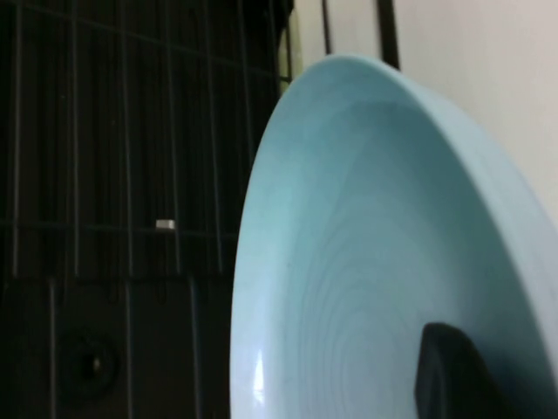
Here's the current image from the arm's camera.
Question: How much distance separates the camera from pixel <153, 177>?
A. 68 centimetres B. 33 centimetres C. 292 centimetres D. 141 centimetres
Answer: B. 33 centimetres

Question: Along the viewing direction, how far away is pixel <38, 322>?
A. 8 centimetres B. 15 centimetres C. 28 centimetres
Answer: C. 28 centimetres

Question: Range to pixel <224, 346>?
A. 116 centimetres B. 63 centimetres C. 34 centimetres D. 18 centimetres
Answer: C. 34 centimetres

Question: Is it pixel <46, 236> or pixel <224, 284> that's closer to the camera?
A. pixel <224, 284> B. pixel <46, 236>
Answer: B. pixel <46, 236>

Question: how far away is pixel <216, 382> from pixel <155, 42>
A. 11 centimetres B. 22 centimetres
Answer: B. 22 centimetres

Question: Find the distance between pixel <224, 346> and pixel <46, 236>.
A. 46 centimetres B. 20 centimetres C. 30 centimetres D. 13 centimetres
Answer: D. 13 centimetres

Question: Depth estimate for pixel <216, 382>, please.
A. 10 centimetres B. 5 centimetres C. 33 centimetres D. 18 centimetres
Answer: C. 33 centimetres

Question: Let me know the depth of pixel <155, 42>.
A. 5 centimetres B. 18 centimetres C. 9 centimetres D. 35 centimetres
Answer: D. 35 centimetres

